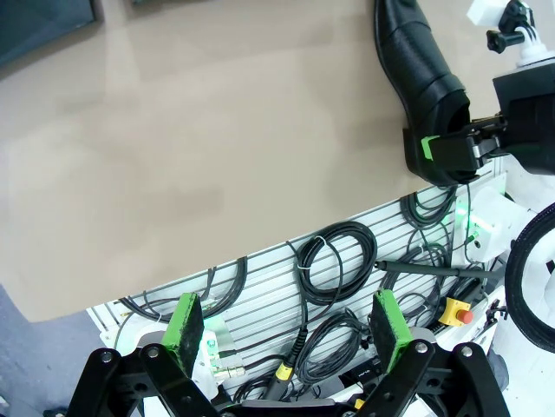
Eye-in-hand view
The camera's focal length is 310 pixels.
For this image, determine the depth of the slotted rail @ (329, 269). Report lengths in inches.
24.3in

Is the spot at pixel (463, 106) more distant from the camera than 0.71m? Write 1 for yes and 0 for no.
0

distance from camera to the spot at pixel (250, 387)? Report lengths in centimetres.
66.7cm

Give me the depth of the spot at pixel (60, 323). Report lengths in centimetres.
110.9cm

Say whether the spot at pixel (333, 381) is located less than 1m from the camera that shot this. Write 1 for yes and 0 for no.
1

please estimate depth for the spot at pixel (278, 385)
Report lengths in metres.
0.664m

